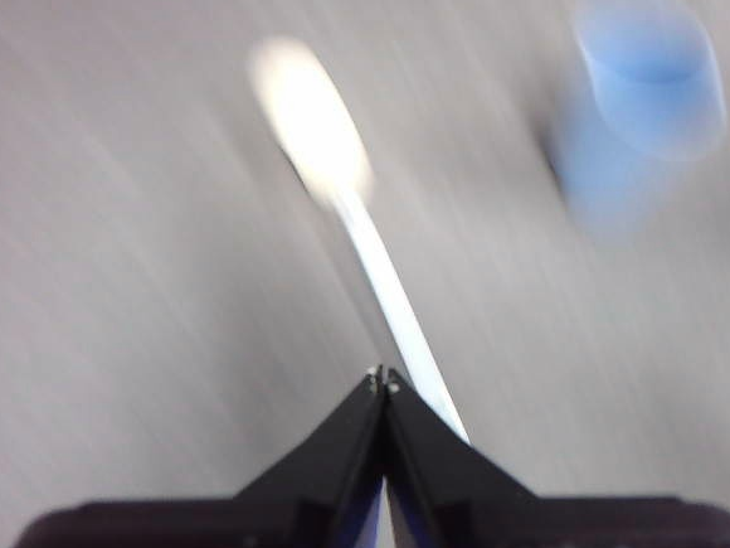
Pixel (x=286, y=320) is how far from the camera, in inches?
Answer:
15.5 in
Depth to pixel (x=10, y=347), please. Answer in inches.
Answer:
15.1 in
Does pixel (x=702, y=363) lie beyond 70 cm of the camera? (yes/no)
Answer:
no
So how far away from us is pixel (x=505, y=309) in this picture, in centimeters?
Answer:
39.7 cm
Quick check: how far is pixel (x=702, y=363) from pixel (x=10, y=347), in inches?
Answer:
18.0 in
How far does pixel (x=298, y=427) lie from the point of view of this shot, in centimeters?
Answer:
35.8 cm
